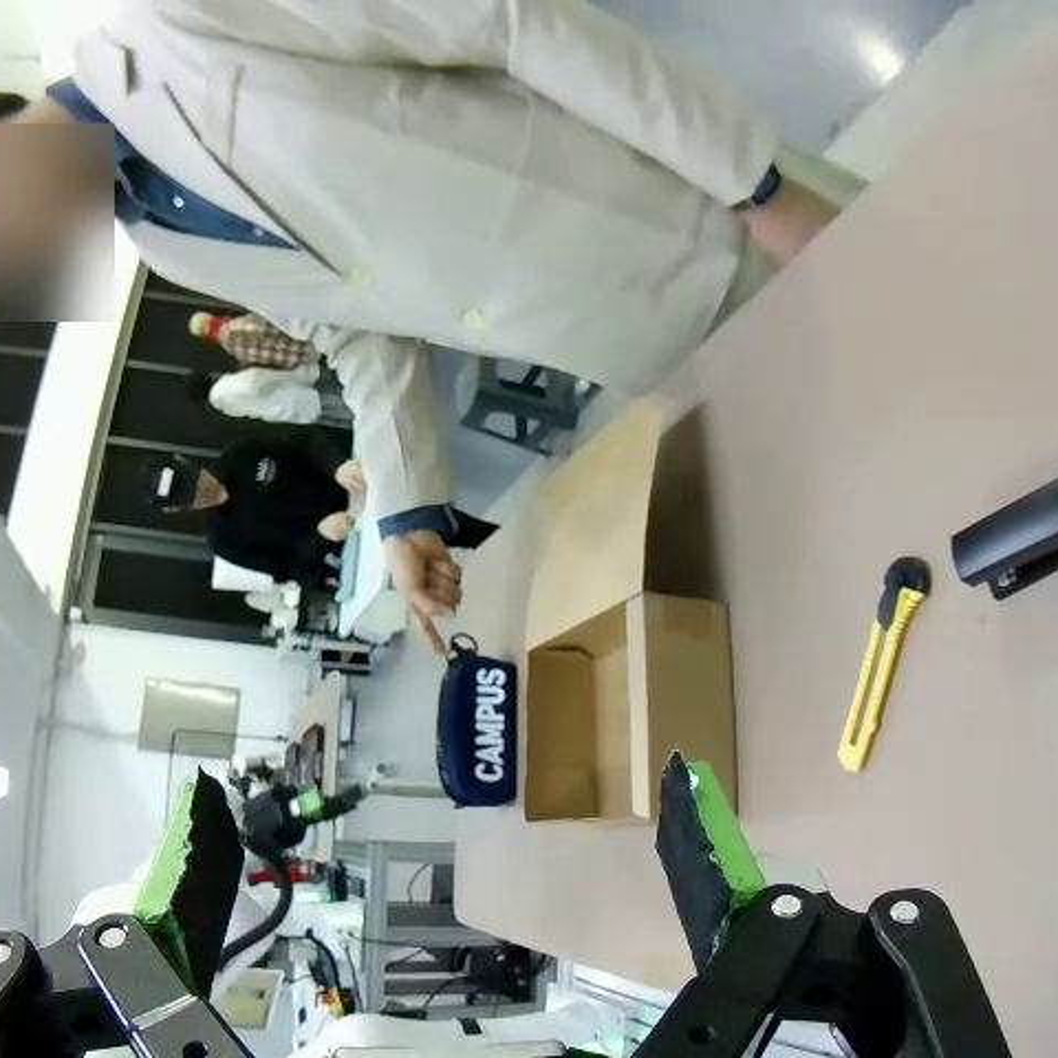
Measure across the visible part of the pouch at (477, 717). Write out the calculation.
Real size ≈ 21.4 cm
Endpoints: (477, 649), (477, 807)
Apparent size = 807 − 649 = 158 px
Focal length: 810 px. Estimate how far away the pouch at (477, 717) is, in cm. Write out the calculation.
Distance = focal length × real size / apparent size = 810 × 21.4 / 158 = 109.7 cm
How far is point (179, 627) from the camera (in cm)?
606.3
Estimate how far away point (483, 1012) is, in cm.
233.4
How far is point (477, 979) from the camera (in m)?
2.634
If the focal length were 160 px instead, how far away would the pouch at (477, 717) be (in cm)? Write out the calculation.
Distance = focal length × real size / apparent size = 160 × 21.4 / 158 = 21.7 cm
